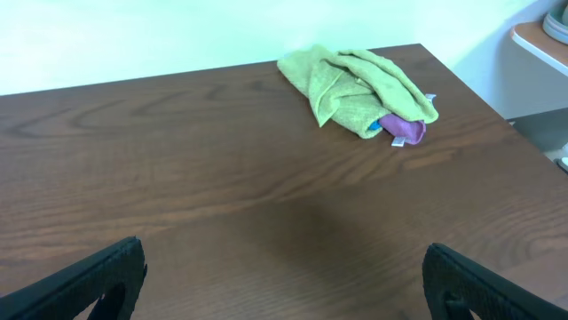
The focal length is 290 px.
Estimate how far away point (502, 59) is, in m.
0.92
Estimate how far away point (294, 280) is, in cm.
35.4
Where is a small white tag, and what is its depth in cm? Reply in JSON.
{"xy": [399, 140], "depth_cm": 49.3}
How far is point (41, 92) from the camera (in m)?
0.54
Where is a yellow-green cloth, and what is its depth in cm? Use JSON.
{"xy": [356, 87], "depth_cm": 49.8}
